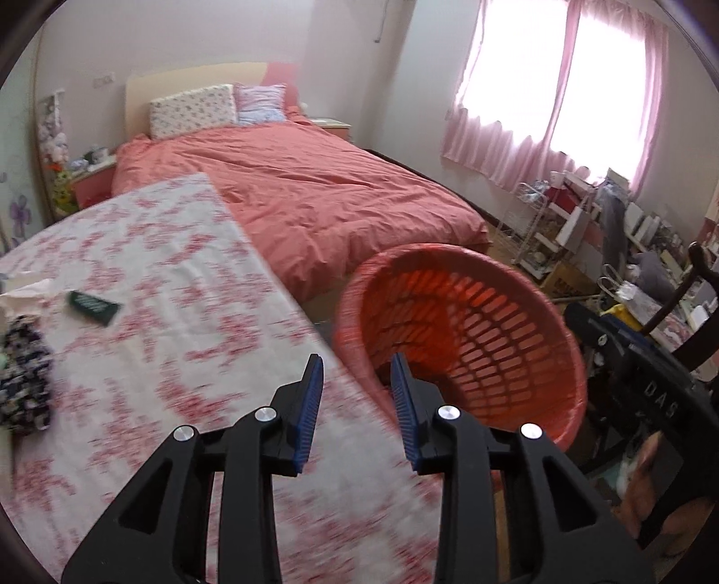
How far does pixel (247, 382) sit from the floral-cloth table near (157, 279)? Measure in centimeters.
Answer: Around 14.2 centimeters.
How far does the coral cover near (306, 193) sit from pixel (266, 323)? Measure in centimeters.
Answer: Around 84.1 centimeters.
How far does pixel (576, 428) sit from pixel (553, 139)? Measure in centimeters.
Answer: Around 227.3 centimeters.
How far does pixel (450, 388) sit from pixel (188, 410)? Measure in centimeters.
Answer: Around 42.0 centimeters.
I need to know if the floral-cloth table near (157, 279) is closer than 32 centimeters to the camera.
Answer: yes
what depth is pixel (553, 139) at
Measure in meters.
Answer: 1.493 meters from the camera.
